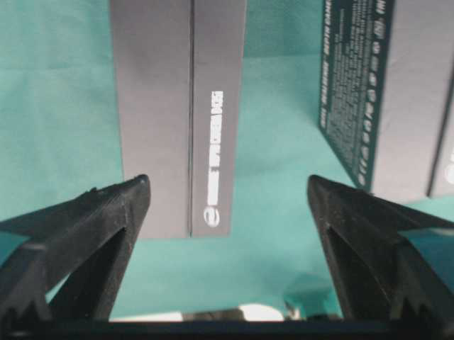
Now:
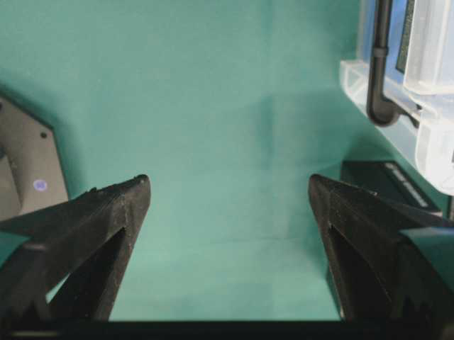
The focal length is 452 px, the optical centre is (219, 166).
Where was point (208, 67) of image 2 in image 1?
out of view
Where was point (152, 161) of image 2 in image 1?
out of view
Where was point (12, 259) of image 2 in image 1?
on the gripper
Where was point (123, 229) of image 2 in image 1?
on the gripper
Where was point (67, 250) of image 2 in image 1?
on the gripper
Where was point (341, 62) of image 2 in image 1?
out of view
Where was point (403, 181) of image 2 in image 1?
out of view
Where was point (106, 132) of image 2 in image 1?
out of view
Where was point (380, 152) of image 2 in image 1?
out of view
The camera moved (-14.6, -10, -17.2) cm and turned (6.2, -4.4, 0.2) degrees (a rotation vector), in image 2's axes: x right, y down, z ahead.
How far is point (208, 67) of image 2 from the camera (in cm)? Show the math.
Match in image 1: out of view, so can't triangulate
Estimated depth: about 37.0 cm
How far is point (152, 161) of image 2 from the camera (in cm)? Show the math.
Match in image 1: out of view, so can't triangulate
Estimated depth: about 40.2 cm
